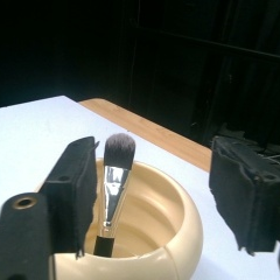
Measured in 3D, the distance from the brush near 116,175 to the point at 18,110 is 0.364 m.
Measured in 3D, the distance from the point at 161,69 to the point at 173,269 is 1.457 m.
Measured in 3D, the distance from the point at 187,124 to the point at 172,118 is 0.101 m.
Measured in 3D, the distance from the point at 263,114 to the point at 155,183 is 1.980 m.
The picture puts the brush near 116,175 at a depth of 0.168 m.
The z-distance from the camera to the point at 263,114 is 1.922 m.
